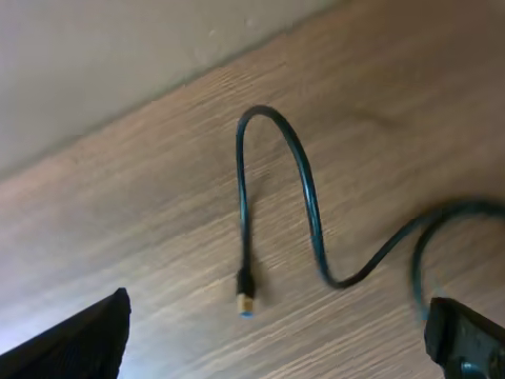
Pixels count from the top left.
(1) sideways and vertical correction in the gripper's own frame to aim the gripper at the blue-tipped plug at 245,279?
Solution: Left 28 millimetres; down 96 millimetres
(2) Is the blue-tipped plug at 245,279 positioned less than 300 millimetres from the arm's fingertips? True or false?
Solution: True
